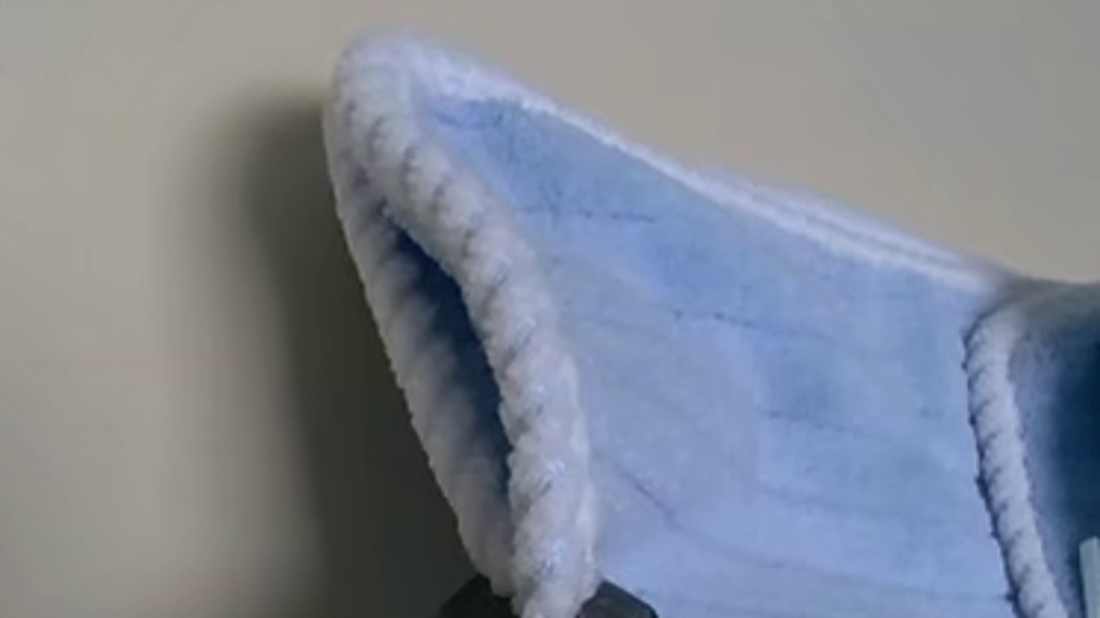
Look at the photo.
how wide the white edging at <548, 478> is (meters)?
approximately 0.018 m

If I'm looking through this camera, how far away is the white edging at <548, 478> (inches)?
approximately 4.4 in

